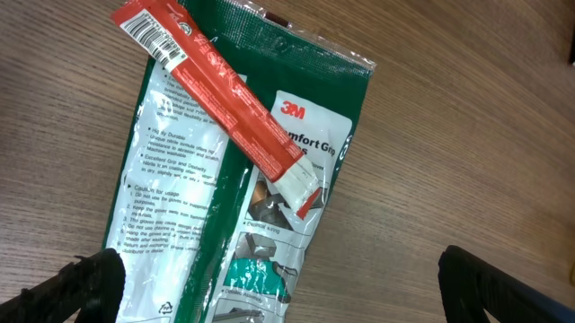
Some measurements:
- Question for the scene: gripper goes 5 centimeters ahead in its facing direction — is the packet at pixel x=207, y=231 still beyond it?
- yes
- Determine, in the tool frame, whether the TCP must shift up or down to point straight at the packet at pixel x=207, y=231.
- down
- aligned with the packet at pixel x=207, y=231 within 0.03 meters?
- no
